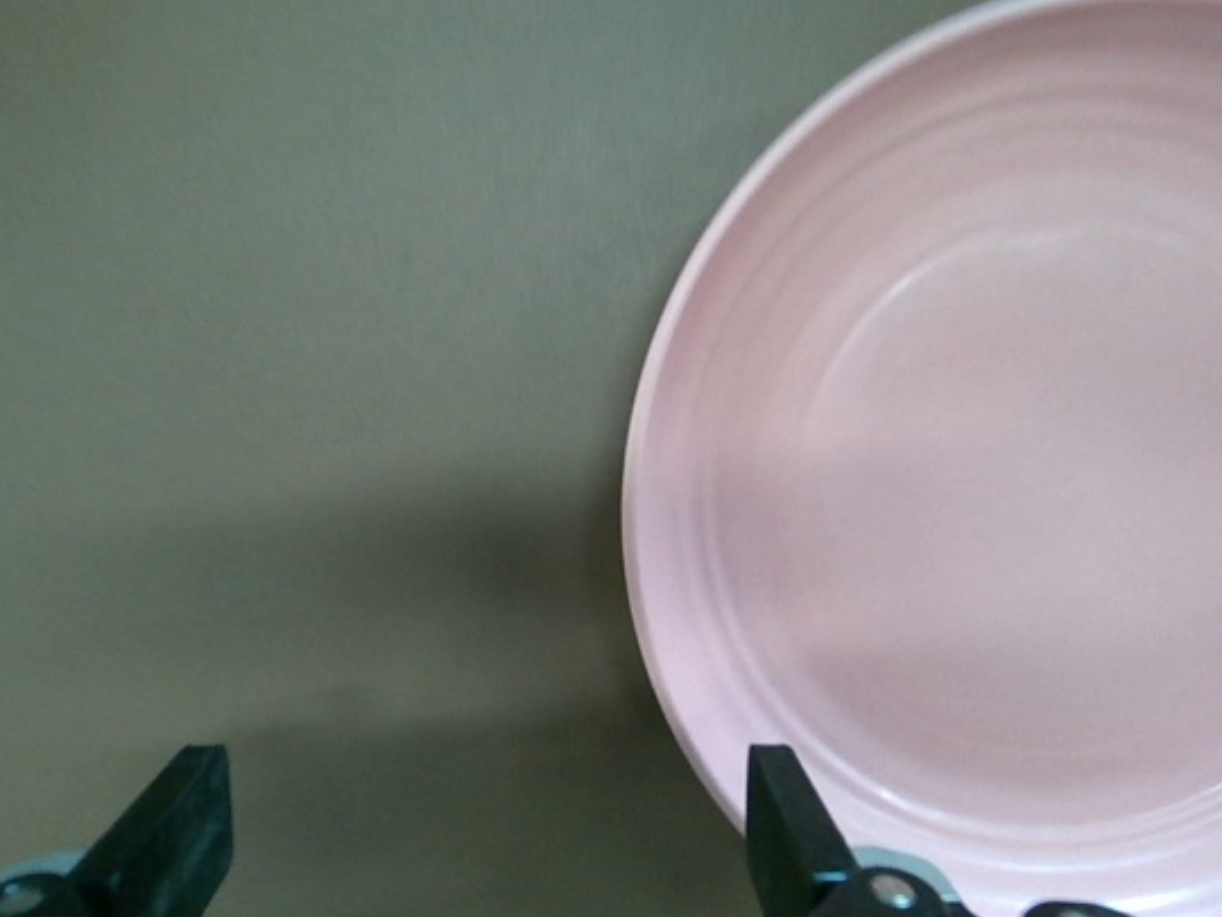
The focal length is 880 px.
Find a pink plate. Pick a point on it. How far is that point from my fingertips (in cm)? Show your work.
Where the fingertips would meet: at (490, 764), depth ≈ 16.4 cm
Pink plate: at (942, 474), depth ≈ 19.0 cm
Ahead = object depth - fingertip depth = 19.0 - 16.4 = 2.6 cm
Right of the fingertips ≈ 9.7 cm
Down from the fingertips ≈ -5.3 cm
Total distance = √(ahead² + right² + down²) = √(2.6² + 9.7² + (-5.3)²) = 11.4 cm
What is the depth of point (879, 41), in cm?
18.5
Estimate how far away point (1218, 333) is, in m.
0.186
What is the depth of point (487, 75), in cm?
18.6
